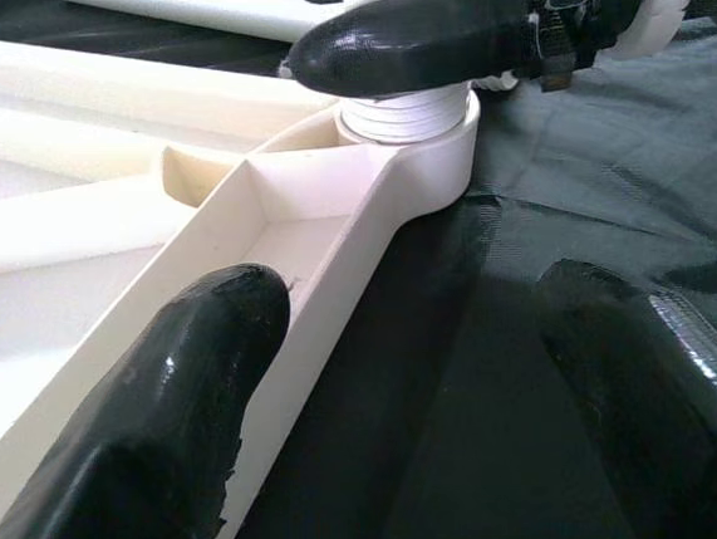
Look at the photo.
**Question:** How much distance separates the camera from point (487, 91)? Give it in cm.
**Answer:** The depth is 28.1 cm.

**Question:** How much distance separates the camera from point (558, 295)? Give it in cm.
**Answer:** The depth is 9.2 cm.

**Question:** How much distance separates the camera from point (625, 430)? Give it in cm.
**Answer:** The depth is 7.0 cm.

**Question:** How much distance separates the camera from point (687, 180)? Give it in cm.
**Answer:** The depth is 21.4 cm.

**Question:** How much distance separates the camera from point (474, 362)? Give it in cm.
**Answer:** The depth is 17.1 cm.

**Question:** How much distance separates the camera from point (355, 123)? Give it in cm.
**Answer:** The depth is 19.5 cm.

